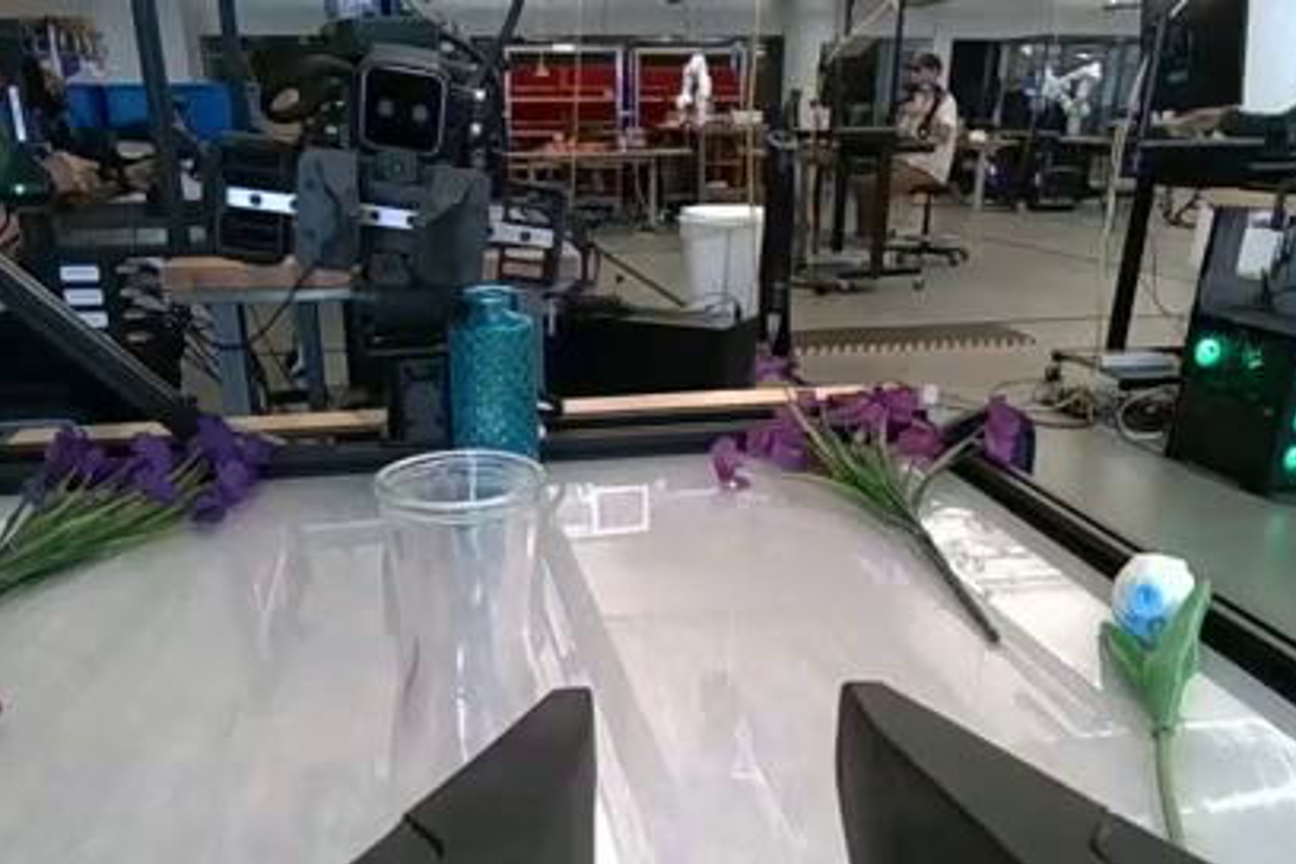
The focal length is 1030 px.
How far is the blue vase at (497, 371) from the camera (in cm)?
60.3
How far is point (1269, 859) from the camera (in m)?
0.34
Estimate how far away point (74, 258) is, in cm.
213.5
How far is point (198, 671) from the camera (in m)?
0.47
